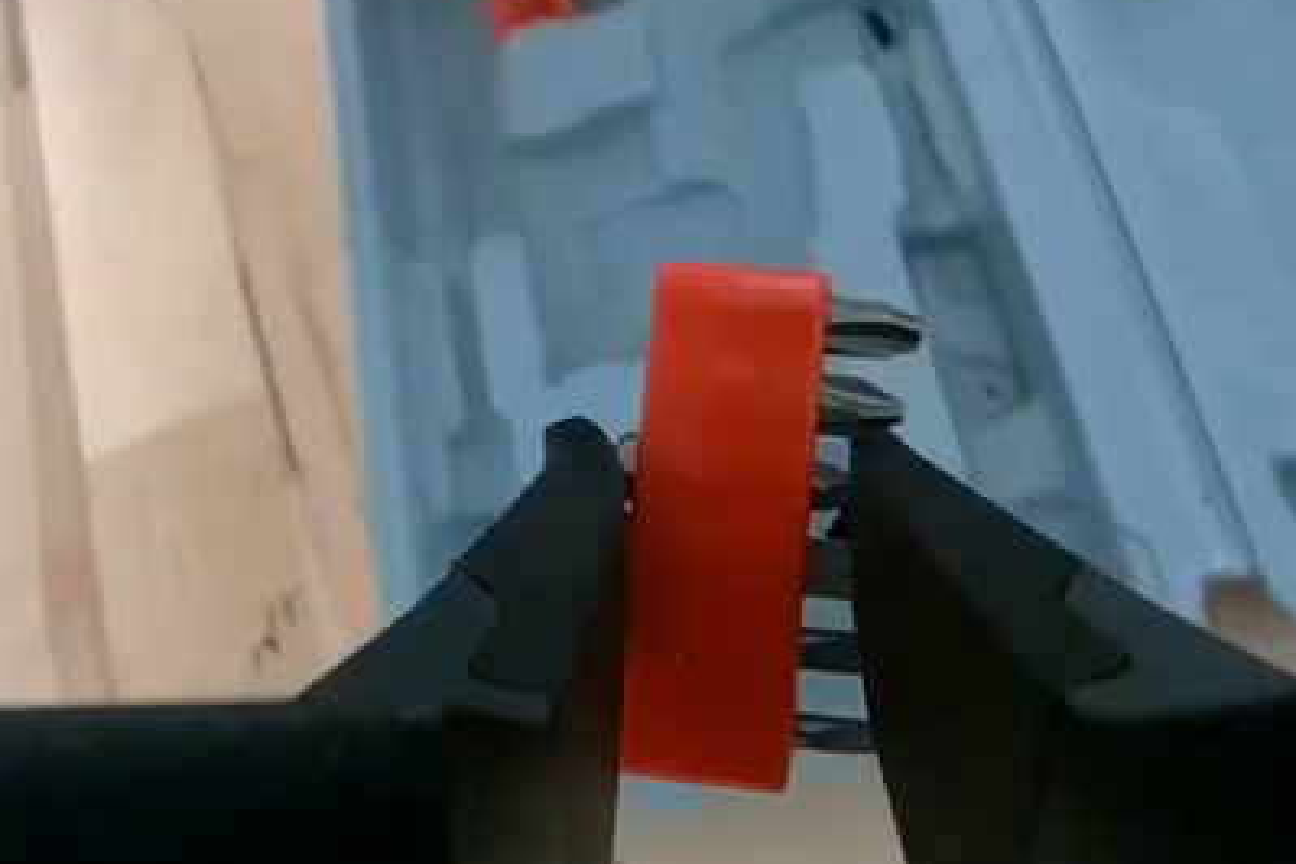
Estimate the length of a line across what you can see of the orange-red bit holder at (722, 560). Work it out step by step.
Real span ≈ 4.8 cm
Edges: (700, 782), (741, 267)
Apparent span = √((741 - 700)² + (782 - 267)²) = 517 px
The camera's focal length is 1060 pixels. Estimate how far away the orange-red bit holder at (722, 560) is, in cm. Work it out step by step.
Depth = focal length × real span / apparent span = 1060 × 4.8 / 517 = 9.8 cm
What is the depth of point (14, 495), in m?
0.225
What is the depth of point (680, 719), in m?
0.096
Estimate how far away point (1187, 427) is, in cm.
17.0
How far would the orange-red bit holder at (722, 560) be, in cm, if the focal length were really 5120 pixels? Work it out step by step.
Depth = focal length × real span / apparent span = 5120 × 4.8 / 517 = 47.5 cm
